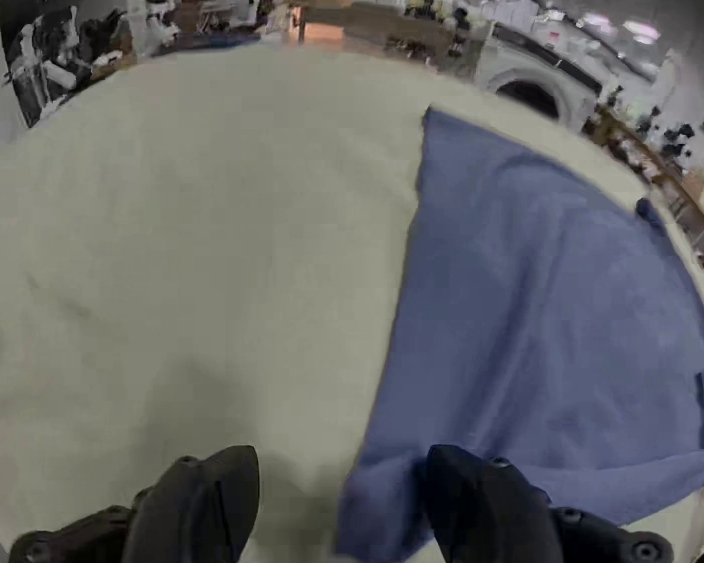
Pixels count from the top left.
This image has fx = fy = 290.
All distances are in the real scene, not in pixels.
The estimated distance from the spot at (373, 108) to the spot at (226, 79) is 22.2 cm.
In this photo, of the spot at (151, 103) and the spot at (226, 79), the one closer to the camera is the spot at (151, 103).
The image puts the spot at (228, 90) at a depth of 30.1 cm.
